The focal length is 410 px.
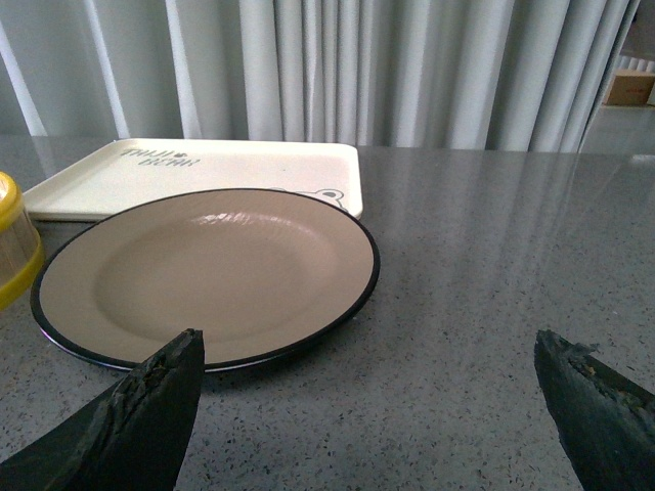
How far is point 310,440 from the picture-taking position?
216 mm

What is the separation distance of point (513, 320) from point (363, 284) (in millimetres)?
130

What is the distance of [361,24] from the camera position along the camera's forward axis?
594 millimetres

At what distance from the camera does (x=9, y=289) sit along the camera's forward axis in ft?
1.013

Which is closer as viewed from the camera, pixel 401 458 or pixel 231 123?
pixel 401 458

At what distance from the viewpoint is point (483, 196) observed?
51.4 cm

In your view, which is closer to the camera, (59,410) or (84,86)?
(59,410)

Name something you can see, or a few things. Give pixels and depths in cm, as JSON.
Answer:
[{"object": "tray", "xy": [205, 170], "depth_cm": 57.2}, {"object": "grey speckled table", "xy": [491, 286], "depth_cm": 34.3}]

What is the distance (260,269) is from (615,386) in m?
0.274

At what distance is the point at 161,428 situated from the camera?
80 mm

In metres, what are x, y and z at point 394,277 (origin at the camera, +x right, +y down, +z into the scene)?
(0.057, 0.023, 0.352)

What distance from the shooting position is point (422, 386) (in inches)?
9.78

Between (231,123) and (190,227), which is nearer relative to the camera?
(190,227)

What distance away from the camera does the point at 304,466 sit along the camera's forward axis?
0.666ft

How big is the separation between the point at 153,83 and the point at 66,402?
0.599m

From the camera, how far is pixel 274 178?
54.9 centimetres

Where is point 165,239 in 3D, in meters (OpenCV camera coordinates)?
(-0.135, -0.009, 0.338)

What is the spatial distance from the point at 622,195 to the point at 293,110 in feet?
1.607
